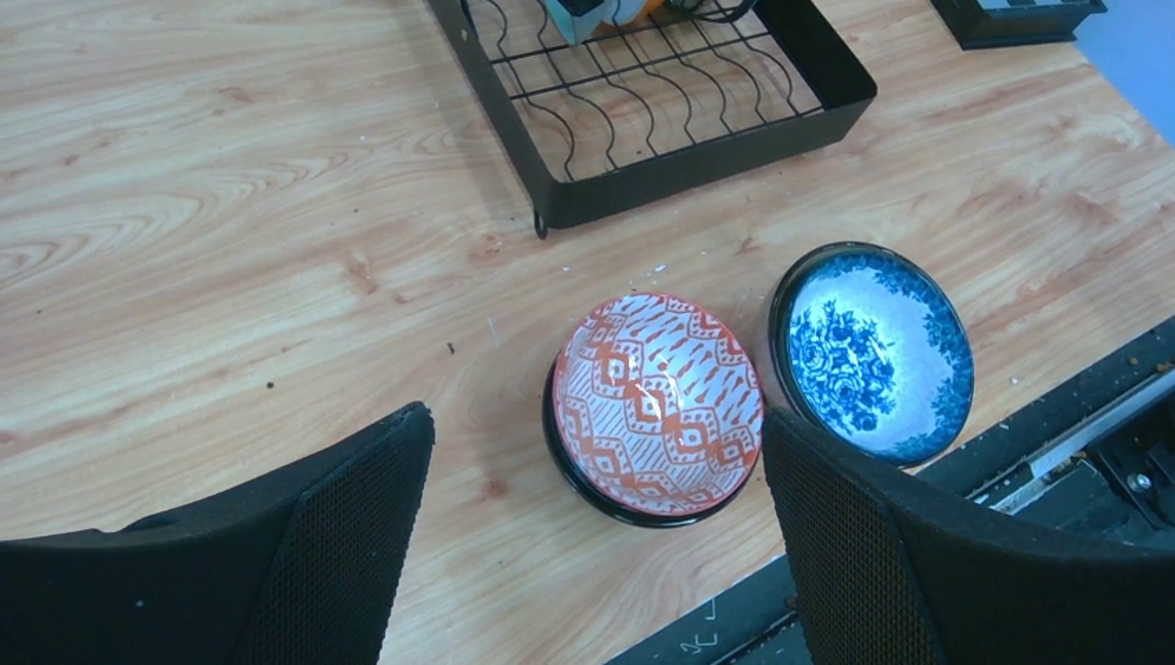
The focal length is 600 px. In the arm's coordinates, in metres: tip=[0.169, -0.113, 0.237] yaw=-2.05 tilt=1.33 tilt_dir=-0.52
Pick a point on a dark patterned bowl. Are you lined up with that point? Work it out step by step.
Dark patterned bowl: at (866, 345)
Spot straight below the gripper: (536, 535)
Error right in the image ≈ 0.197 m
Error up in the image ≈ 0.114 m
Image right, in the arm's axes = (cos(yaw), sin(yaw)) = (cos(-2.05), sin(-2.05)) = (-0.461, -0.887)
Image up, in the arm's axes = (-sin(yaw), cos(yaw)) = (0.887, -0.461)
Move = error right × image right + error up × image up = 0.197 × (-0.461, -0.887) + 0.114 × (0.887, -0.461) = (0.010, -0.227) m
New position = tip + move = (0.169, -0.113) + (0.010, -0.227) = (0.179, -0.340) m
Distance to move = √(0.010² + (-0.227)²) = 0.227 m
Lined up (within 0.02 m)? 0.227 ≥ 0.02, so no
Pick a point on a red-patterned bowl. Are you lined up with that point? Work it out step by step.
Red-patterned bowl: at (654, 398)
Spot straight below the gripper: (536, 535)
Error right in the image ≈ 0.063 m
Error up in the image ≈ 0.076 m
Image right, in the arm's axes = (cos(yaw), sin(yaw)) = (cos(-2.05), sin(-2.05)) = (-0.461, -0.887)
Image up, in the arm's axes = (-sin(yaw), cos(yaw)) = (0.887, -0.461)
Move = error right × image right + error up × image up = 0.063 × (-0.461, -0.887) + 0.076 × (0.887, -0.461) = (0.038, -0.091) m
New position = tip + move = (0.169, -0.113) + (0.038, -0.091) = (0.207, -0.204) m
Distance to move = √(0.038² + (-0.091)²) = 0.099 m
Lined up (within 0.02 m)? 0.099 ≥ 0.02, so no
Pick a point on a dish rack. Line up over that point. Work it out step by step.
Dish rack: at (638, 114)
Spot straight below the gripper: (536, 535)
Error right in the image ≈ 0.064 m
Error up in the image ≈ 0.339 m
Image right, in the arm's axes = (cos(yaw), sin(yaw)) = (cos(-2.05), sin(-2.05)) = (-0.461, -0.887)
Image up, in the arm's axes = (-sin(yaw), cos(yaw)) = (0.887, -0.461)
Move = error right × image right + error up × image up = 0.064 × (-0.461, -0.887) + 0.339 × (0.887, -0.461) = (0.271, -0.213) m
New position = tip + move = (0.169, -0.113) + (0.271, -0.213) = (0.440, -0.326) m
Distance to move = √(0.271² + (-0.213)²) = 0.345 m
Already lined up (within 0.02 m)? 0.345 ≥ 0.02, so no
